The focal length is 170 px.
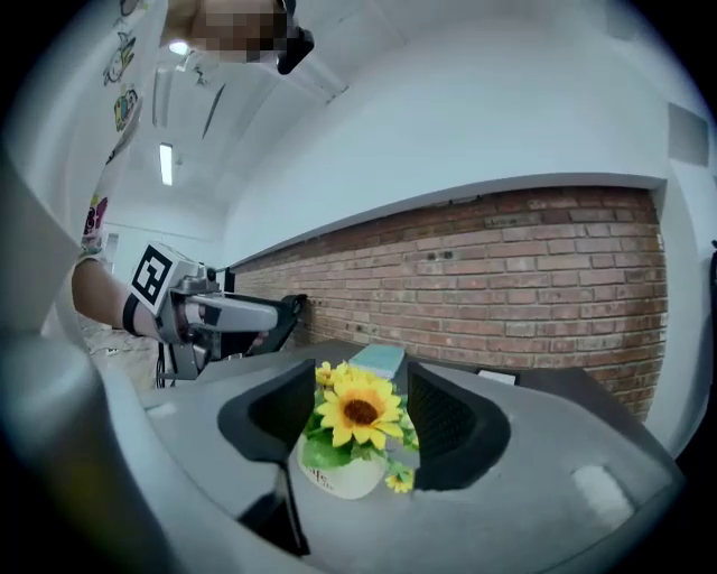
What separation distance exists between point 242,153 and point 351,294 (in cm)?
287.3

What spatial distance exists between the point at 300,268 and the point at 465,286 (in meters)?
1.129

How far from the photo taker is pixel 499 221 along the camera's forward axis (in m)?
0.525

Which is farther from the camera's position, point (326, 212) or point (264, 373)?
point (326, 212)

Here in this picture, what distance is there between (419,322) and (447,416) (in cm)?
68.3

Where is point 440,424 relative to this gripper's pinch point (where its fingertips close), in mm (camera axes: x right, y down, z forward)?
(50, 23, -38)

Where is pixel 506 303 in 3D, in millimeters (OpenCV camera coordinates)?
(539, 82, 496)

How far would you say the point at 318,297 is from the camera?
1.134 m

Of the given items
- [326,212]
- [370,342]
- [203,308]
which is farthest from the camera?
[326,212]

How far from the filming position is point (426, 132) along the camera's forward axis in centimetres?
58.3

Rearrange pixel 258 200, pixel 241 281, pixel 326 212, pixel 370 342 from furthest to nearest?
pixel 241 281, pixel 258 200, pixel 326 212, pixel 370 342

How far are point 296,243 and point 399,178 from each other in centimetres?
101.2

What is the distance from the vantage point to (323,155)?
1050 mm

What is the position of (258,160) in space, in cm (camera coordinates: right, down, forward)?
(-162.5, -194.7, 216.8)

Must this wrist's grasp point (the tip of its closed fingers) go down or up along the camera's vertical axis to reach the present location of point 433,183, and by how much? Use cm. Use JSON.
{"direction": "up", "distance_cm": 43.1}

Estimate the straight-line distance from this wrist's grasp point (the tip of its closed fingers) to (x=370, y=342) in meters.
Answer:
0.792

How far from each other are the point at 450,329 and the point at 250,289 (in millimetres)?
2355

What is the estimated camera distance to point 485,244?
0.557m

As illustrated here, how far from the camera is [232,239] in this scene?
2.575 meters

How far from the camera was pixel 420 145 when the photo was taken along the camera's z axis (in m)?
0.602

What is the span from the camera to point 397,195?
2.195 ft

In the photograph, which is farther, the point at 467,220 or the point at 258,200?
the point at 258,200

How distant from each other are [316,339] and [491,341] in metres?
1.005

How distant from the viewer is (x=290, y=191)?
128.4 cm

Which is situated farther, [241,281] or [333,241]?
[241,281]

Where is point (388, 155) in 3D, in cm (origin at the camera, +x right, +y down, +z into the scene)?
(14.4, -60.9, 70.5)

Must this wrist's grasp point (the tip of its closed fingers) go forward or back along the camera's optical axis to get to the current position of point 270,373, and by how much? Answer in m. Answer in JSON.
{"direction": "back", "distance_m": 0.026}
